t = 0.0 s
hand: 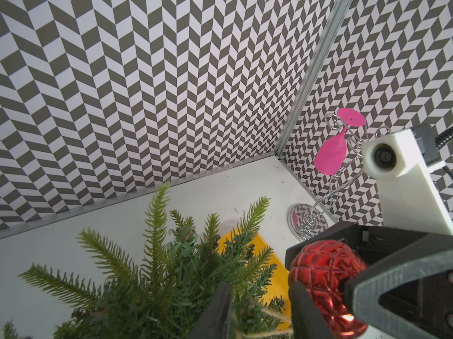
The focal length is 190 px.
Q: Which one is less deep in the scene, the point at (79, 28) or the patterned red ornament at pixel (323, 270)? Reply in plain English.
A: The nearer one is the patterned red ornament at pixel (323, 270).
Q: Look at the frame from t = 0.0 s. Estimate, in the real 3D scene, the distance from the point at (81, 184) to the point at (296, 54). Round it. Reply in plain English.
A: Roughly 64 cm.
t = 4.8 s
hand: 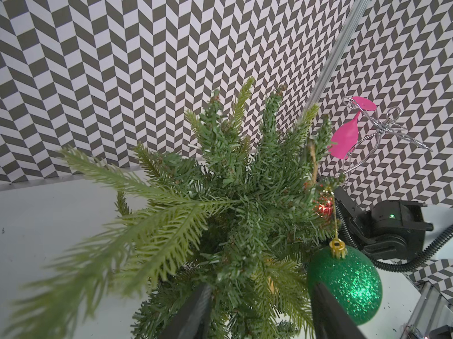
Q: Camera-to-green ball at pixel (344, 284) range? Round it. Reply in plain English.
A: 13 cm or so.
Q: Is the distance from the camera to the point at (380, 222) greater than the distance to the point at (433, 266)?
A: Nope.
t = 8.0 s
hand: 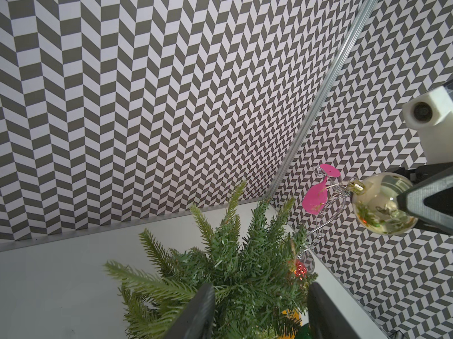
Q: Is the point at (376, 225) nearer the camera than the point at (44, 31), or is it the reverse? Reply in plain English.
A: The point at (376, 225).
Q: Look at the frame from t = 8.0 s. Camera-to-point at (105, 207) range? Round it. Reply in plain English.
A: It's roughly 55 cm from the lens.
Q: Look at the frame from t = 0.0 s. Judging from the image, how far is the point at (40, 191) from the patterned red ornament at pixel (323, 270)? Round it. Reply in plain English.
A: It's about 57 cm.
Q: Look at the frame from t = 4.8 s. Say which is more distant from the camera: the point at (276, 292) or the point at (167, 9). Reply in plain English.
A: The point at (167, 9), by depth.
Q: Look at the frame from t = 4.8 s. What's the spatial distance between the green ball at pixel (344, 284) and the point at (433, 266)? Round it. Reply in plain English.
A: Close to 72 cm.
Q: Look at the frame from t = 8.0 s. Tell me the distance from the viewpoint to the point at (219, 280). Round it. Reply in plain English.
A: It's roughly 20 cm from the lens.
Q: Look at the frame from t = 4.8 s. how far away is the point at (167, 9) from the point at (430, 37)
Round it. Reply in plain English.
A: Just about 65 cm.
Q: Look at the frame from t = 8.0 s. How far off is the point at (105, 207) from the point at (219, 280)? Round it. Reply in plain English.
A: Around 47 cm, point to point.
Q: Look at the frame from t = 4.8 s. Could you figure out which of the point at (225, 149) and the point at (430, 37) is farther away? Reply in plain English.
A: I'd go with the point at (430, 37).
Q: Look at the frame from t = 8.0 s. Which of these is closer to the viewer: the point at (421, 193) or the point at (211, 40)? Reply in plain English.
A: The point at (421, 193) sits closer.
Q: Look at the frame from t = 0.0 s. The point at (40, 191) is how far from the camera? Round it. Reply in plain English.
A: About 46 cm.
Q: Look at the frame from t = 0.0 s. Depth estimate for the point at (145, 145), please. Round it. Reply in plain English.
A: About 51 cm.
